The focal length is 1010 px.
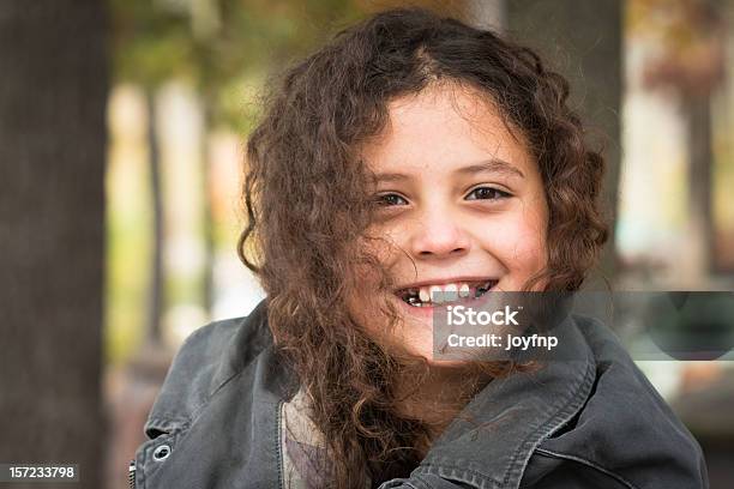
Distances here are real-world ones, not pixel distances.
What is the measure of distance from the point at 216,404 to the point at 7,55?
7.14 feet

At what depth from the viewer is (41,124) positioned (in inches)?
148

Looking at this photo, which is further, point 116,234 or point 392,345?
point 116,234

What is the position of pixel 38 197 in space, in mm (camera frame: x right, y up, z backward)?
(-1228, 177, -3764)

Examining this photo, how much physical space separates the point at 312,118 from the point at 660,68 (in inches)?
368

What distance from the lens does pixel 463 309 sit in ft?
6.24

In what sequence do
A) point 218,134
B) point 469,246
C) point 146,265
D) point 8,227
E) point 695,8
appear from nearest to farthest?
point 469,246 < point 8,227 < point 695,8 < point 218,134 < point 146,265

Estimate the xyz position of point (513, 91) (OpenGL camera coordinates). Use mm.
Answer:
(293, 305, -2006)

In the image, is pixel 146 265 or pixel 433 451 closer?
pixel 433 451

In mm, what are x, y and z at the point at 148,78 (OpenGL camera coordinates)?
(-1824, 1384, -8375)

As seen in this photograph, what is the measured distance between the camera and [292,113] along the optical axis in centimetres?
207

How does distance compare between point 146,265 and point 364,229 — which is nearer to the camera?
point 364,229

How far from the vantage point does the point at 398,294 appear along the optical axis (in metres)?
1.93

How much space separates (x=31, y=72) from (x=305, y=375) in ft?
7.29

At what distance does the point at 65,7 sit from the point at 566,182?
246 centimetres

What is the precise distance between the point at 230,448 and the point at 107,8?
2.51 metres

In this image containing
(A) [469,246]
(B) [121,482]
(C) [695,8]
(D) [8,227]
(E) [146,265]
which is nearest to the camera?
(A) [469,246]

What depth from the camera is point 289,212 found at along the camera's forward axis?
201 centimetres

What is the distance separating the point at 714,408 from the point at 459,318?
156 inches

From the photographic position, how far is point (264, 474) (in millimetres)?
1954

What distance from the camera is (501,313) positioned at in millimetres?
1928

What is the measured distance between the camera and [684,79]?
10555mm

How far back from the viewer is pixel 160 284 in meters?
10.9
